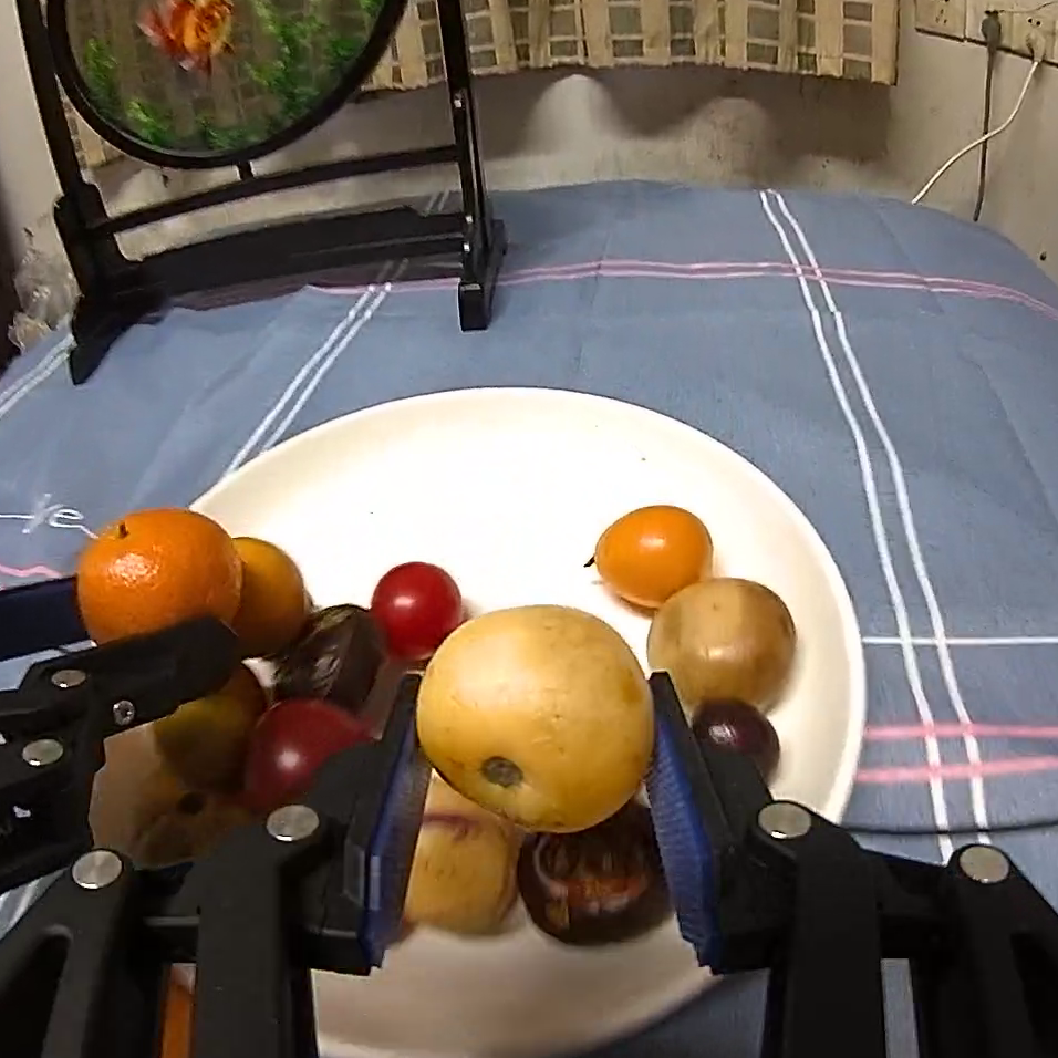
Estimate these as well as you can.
Question: Is the pale yellow round fruit at column 535, row 715 over 7 cm across?
Answer: No.

Question: Toward the white oval plate at column 497, row 485, how far does the pale yellow round fruit at column 535, row 715 need to go in each camera direction: left/right, up/down, forward/back? (in centimetres)
Answer: Left by 1.7 cm, up by 4.3 cm, forward by 18.5 cm.

